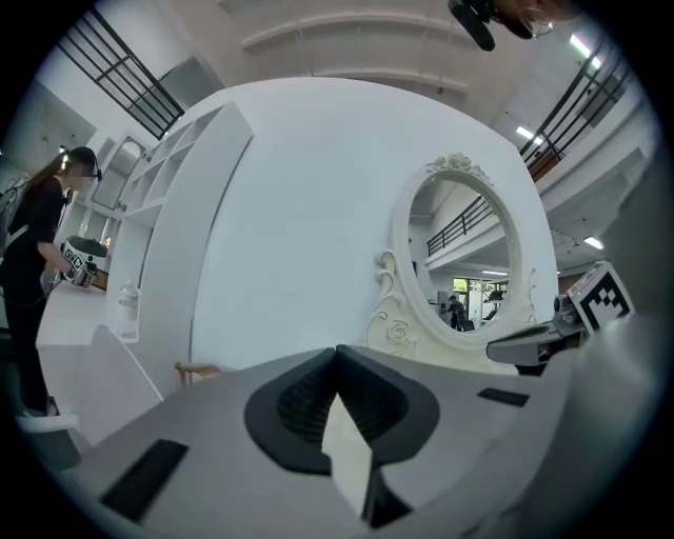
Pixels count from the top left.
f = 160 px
* **depth diff the spot at x=221, y=332 - the spot at x=379, y=344:** 114 mm
* **Distance (the spot at x=392, y=199, the spot at x=309, y=199):** 306 mm
* **range to the spot at x=276, y=130:** 706 mm
* **the spot at x=379, y=344–the spot at x=250, y=271 distance:** 500 mm
* **camera range to the spot at x=309, y=199:** 569 mm
* **the spot at x=250, y=271 camera range:** 545 mm
